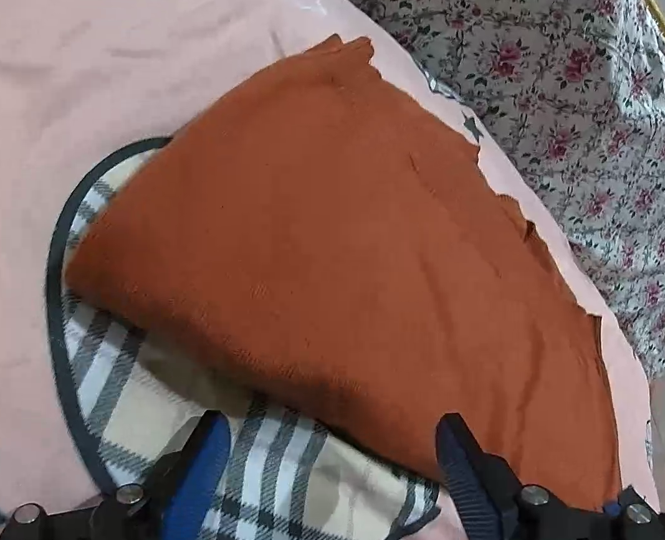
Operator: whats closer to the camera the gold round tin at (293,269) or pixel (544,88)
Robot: not in the image
Operator: Camera-to-pixel (351,18) range? [cm] Digits only.
Robot: 35.7
Operator: Point to the orange cloth.
Robot: (341,273)
